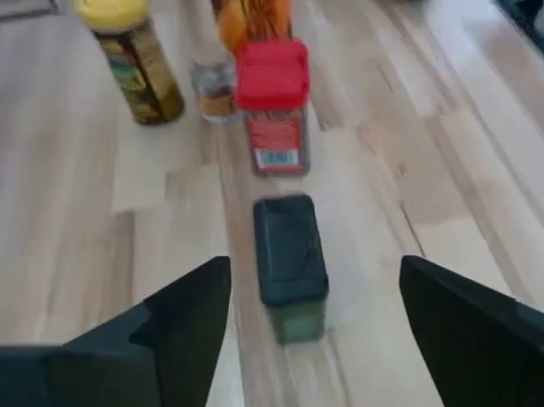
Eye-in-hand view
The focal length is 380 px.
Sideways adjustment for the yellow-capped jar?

Left: 12.7 centimeters

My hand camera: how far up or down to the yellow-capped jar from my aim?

Up: 9.2 centimeters

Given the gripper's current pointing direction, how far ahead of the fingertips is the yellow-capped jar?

18.5 centimeters

